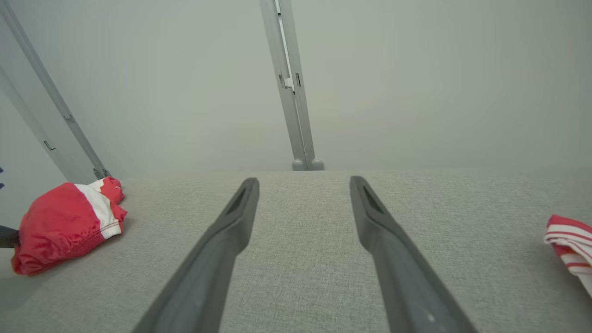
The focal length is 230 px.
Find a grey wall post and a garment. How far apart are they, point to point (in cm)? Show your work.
Grey wall post: at (296, 116), depth ~ 68.4 cm
Garment: at (65, 222), depth ~ 30.8 cm
Offset across the image ~ 39.7 cm
Depth offset = 68.4 - 30.8 = 37.6 cm
Straight-line distance = sqrt(offset across the image**2 + depth offset**2) = sqrt(39.7**2 + 37.6**2) = 54.7 cm
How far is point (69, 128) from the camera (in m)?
0.961
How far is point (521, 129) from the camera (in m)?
0.525
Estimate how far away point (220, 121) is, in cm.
77.0
